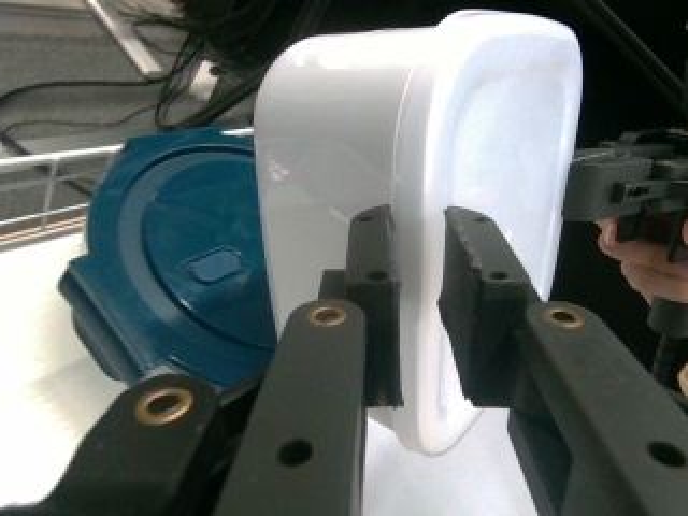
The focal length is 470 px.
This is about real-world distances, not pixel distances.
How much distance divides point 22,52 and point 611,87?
1.628m

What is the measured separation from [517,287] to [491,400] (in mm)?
23

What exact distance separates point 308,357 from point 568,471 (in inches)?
1.56

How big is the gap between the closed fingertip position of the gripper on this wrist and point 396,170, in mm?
17

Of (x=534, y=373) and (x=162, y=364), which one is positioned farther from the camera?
(x=162, y=364)

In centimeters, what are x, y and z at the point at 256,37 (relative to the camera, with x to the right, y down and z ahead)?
(-28.8, -73.8, 159.1)

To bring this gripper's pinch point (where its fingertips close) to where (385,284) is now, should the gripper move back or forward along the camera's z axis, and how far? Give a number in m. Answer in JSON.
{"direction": "back", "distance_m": 0.027}

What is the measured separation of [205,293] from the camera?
19.3 cm

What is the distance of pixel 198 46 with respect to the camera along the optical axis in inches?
70.31

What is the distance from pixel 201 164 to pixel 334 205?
121 mm

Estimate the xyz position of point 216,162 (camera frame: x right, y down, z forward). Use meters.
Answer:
(-0.064, -0.048, 0.242)

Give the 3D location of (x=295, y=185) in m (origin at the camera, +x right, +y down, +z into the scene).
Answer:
(-0.015, -0.023, 0.150)

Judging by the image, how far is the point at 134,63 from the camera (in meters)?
1.656

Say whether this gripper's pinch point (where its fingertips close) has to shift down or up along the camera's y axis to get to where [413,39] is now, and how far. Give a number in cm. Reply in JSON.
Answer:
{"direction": "up", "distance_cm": 5.3}

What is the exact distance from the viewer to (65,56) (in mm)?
1525

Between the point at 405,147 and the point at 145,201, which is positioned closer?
the point at 405,147

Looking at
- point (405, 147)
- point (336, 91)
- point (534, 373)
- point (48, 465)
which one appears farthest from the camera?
point (48, 465)

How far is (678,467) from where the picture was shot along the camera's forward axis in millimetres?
43

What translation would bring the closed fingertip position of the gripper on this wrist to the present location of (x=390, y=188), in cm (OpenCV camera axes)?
(-0.3, -1.3, 1.2)

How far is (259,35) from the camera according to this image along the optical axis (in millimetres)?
1575

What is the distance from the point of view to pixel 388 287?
0.079m

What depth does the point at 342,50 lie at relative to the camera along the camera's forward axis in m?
0.137

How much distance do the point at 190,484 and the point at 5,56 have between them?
1.751m

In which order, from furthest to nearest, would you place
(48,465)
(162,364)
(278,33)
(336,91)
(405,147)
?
(278,33) > (48,465) > (162,364) > (336,91) > (405,147)

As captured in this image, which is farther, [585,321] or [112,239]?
[112,239]

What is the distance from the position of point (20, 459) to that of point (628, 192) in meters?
0.264

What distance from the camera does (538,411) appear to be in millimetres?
71
